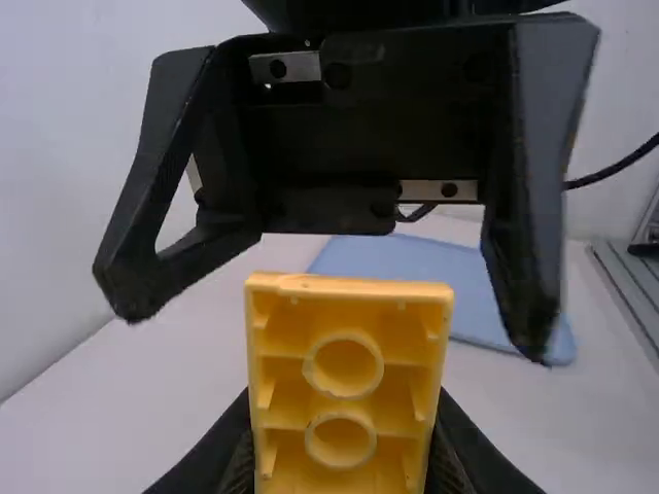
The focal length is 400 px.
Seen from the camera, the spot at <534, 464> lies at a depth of 14.8 in.
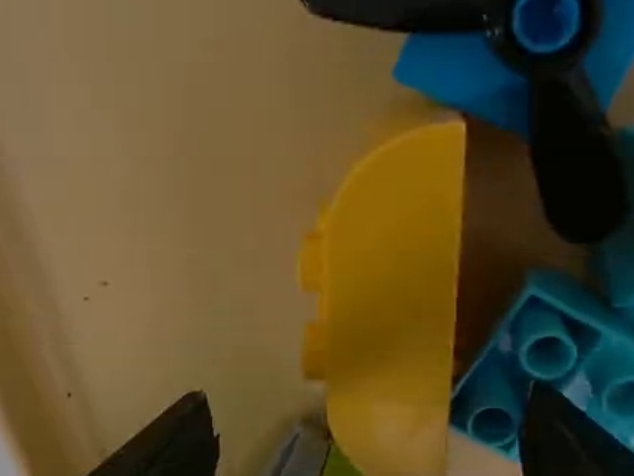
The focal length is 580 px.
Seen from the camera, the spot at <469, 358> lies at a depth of 4.3 in.
